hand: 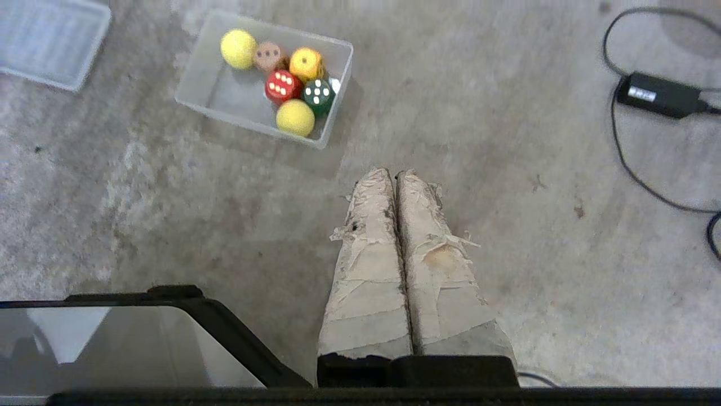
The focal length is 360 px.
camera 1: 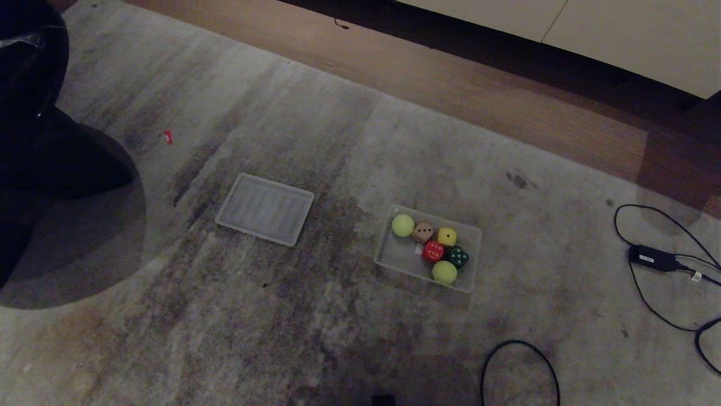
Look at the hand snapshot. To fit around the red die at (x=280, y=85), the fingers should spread 61 mm.
